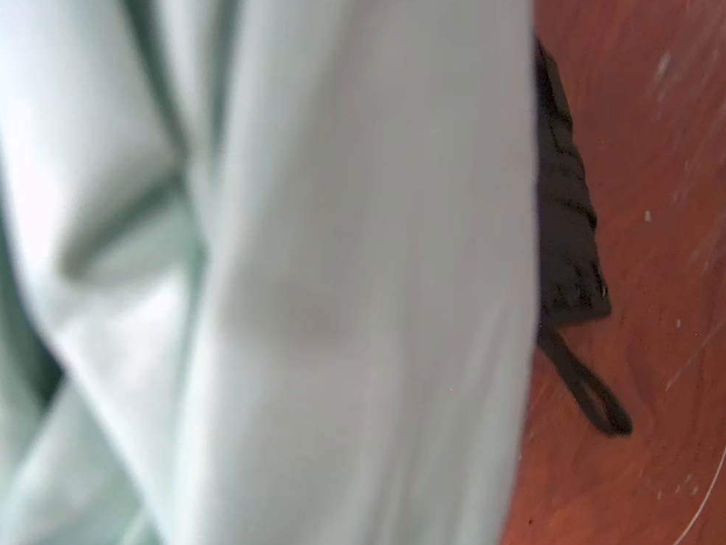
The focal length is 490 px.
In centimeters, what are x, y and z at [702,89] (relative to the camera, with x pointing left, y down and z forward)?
(-18.0, -9.1, 32.4)

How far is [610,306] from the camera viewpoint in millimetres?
271

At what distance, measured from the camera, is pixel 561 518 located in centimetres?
27.1

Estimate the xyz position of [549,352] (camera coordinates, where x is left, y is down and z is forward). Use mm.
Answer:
(-91, 39, 272)

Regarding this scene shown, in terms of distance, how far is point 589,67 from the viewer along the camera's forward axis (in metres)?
0.32

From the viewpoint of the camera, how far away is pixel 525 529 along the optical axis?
26.8 cm

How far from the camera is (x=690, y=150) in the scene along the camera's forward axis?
31.6 cm

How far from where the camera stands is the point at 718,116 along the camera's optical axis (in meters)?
0.32

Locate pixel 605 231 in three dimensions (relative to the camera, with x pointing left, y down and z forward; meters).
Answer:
(-0.127, -0.019, 0.304)

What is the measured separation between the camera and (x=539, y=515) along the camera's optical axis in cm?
27.1

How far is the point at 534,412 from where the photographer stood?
28.1cm

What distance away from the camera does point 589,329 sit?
0.959 feet
